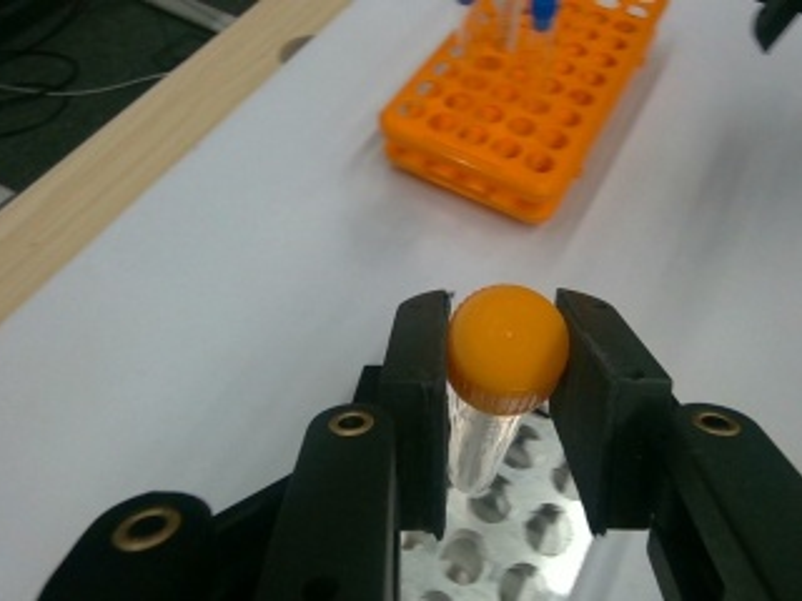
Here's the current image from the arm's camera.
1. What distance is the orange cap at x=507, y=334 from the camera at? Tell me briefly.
Looking through the camera, the orange cap at x=507, y=334 is about 3.3 in away.
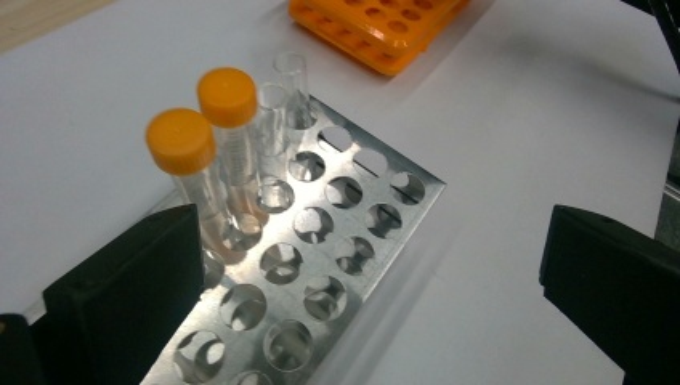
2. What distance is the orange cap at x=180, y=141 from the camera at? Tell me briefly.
Looking through the camera, the orange cap at x=180, y=141 is about 4.4 in away.
